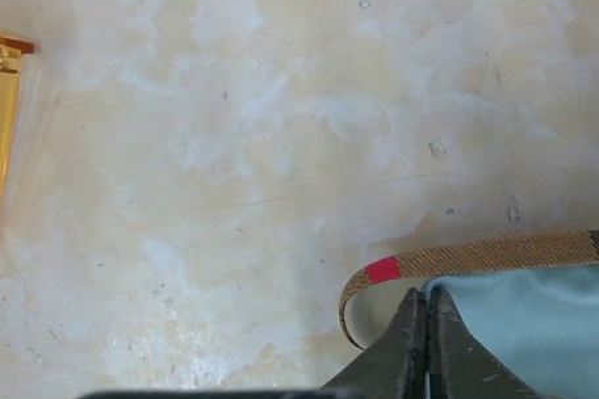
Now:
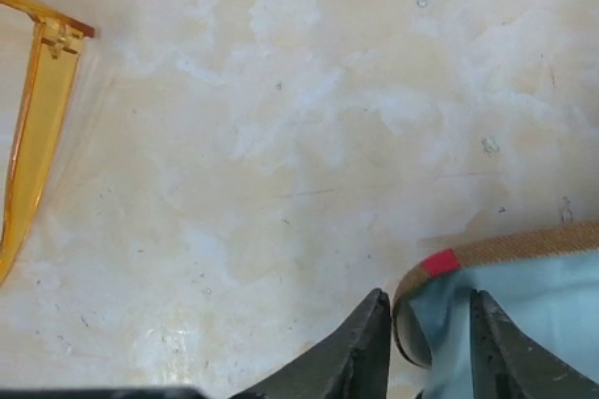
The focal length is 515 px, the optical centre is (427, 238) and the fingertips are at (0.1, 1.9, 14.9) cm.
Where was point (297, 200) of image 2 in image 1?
[250, 209]
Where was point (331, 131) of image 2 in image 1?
[280, 140]
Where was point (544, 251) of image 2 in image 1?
[483, 265]
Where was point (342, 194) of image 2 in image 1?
[293, 202]
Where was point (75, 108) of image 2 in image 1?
[23, 126]
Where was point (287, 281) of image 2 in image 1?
[244, 288]
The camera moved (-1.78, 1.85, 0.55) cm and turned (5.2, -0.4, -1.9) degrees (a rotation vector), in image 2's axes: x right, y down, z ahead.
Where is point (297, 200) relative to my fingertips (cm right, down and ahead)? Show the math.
In image 1: (250, 209)
Lens distortion: small
Without the rotation = (250, 209) rotated by (-5.2, 0.4, 1.9) degrees = (255, 250)
Shift in y = 250 − 200 = 50 px
Pixels from centre = 250 − 238 = 12 px
Depth = (focal length × move down − pixels from centre × move ahead) / shift = (515 × 1.85 − 12 × 0.55) / 50 = (952.75 − 6.6) / 50 = 946.15 / 50 = 18.9 cm
Right of the camera = (x − centre x) × depth / focal length = (297 − 427) × 18.9 / 515 = -4.8 cm
Down from the camera = (y − centre y) × depth / focal length = (200 − 238) × 18.9 / 515 = -1.4 cm
Offset = (right, down, depth) − fingertips = (-4.8, -1.4, 18.9) − (0.1, 1.9, 14.9) = (-4.9, -3.3, 4.0) cm
Between the fingers? no
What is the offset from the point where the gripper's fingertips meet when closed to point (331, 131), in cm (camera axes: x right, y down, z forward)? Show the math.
In image 1: (280, 140)
Lens distortion: small
Without the rotation = (280, 140) rotated by (-5.2, 0.4, 1.9) degrees = (288, 183)
Shift in y = 183 − 131 = 52 px
Pixels from centre = 183 − 238 = -55 px
Depth = (focal length × move down − pixels from centre × move ahead) / shift = (515 × 1.85 − (-55) × 0.55) / 52 = (952.75 − (-30.25)) / 52 = 983 / 52 = 18.9 cm
Right of the camera = (x − centre x) × depth / focal length = (331 − 427) × 18.9 / 515 = -3.5 cm
Down from the camera = (y − centre y) × depth / focal length = (131 − 238) × 18.9 / 515 = -3.9 cm
Offset = (right, down, depth) − fingertips = (-3.5, -3.9, 18.9) − (0.1, 1.9, 14.9) = (-3.6, -5.8, 4.0) cm
Between the fingers? no
